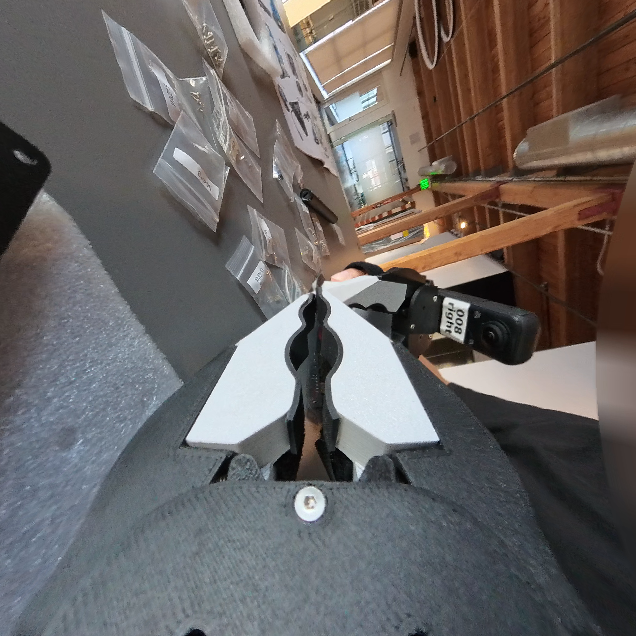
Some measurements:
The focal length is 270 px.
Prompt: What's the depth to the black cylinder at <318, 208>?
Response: The black cylinder at <318, 208> sits about 39 cm away.

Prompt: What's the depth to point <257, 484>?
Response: Point <257, 484> sits about 5 cm away.

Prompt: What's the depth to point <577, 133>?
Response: Point <577, 133> sits about 217 cm away.

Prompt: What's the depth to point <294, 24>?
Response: Point <294, 24> sits about 472 cm away.

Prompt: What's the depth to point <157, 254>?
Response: Point <157, 254> sits about 11 cm away.

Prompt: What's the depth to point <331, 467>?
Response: Point <331, 467> sits about 21 cm away.

